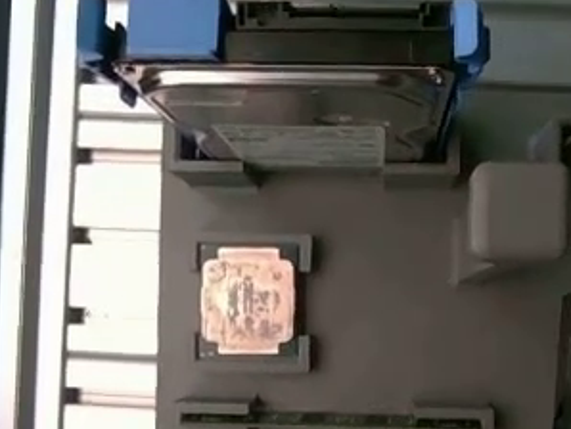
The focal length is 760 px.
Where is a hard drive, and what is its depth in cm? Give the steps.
Position in the image: (273, 85)
Opposite edges: (102, 74), (464, 87)
Apparent size = sqrt((464 - 102)^2 + (87 - 74)^2) = 362 px
Actual size: about 11.1 cm
Distance from the camera = focal length * actual size / apparent size = 760 * 11.1 / 362 = 23.3 cm
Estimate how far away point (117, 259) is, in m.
0.372
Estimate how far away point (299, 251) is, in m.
0.351
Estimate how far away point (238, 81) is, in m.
0.220
